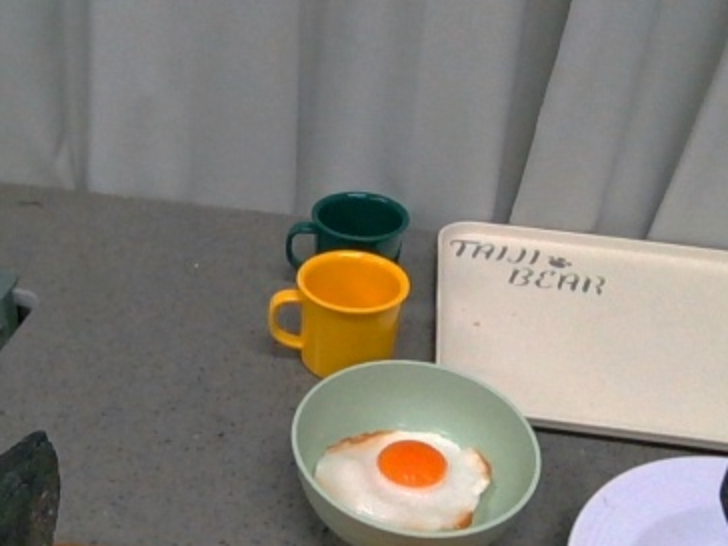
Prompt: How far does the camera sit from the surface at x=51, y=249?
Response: 0.688 meters

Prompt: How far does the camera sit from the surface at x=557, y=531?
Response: 0.463 meters

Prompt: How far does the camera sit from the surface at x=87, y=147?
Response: 0.768 meters

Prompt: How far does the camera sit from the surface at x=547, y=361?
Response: 0.603 meters

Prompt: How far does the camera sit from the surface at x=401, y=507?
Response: 0.432 meters

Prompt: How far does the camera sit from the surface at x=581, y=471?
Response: 0.508 meters

